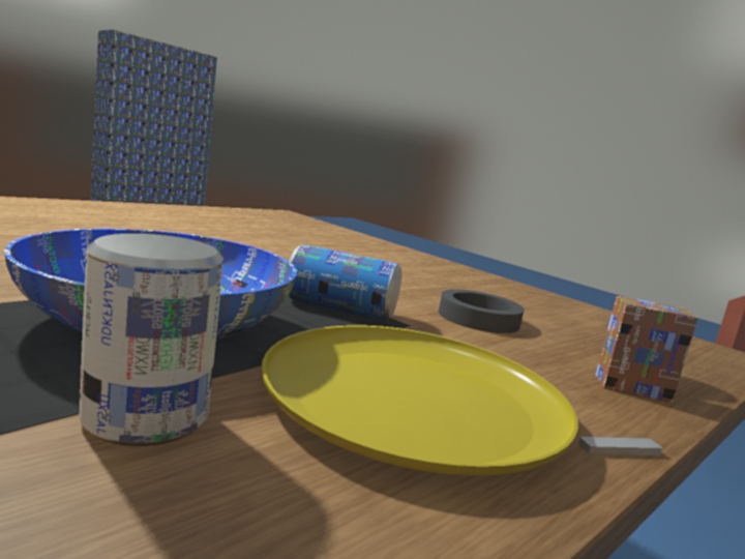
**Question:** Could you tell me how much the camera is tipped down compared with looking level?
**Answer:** About 13 deg

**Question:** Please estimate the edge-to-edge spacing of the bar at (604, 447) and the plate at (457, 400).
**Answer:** About 11 mm

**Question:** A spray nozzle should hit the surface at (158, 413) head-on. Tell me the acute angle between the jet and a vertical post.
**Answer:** About 90 deg

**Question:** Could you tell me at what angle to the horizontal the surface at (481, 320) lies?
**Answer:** About 90 deg

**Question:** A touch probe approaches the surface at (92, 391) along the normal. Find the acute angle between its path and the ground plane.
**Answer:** About 0 deg

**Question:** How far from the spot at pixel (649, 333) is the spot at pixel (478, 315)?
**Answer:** About 190 mm

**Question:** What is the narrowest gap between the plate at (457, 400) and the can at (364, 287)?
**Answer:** About 59 mm

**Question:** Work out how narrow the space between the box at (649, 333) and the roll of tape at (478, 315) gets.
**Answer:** About 122 mm

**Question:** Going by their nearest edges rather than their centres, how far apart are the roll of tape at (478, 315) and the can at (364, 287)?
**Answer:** About 64 mm

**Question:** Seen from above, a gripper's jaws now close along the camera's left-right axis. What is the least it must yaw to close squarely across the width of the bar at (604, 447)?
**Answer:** About 75 deg

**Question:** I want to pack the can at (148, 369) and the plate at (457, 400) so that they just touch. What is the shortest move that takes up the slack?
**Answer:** About 38 mm

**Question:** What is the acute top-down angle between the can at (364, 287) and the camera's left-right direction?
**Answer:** About 14 deg

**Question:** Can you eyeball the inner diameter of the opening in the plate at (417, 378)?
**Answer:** About 233 mm

